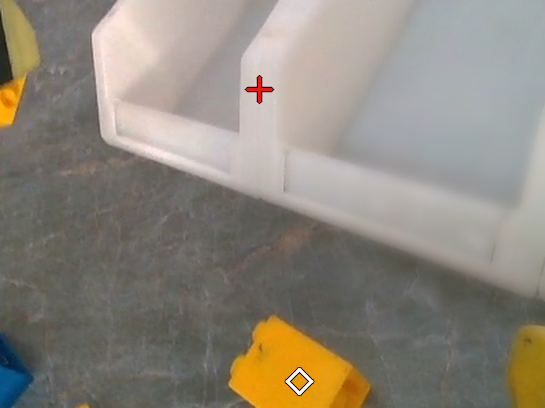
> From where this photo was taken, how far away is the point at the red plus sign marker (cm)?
23.6
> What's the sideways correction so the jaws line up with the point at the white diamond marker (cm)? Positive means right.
2.2
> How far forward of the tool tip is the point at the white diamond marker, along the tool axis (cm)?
7.0
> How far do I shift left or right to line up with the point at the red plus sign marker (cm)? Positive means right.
0.9
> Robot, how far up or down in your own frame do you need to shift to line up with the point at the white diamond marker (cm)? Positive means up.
-8.8
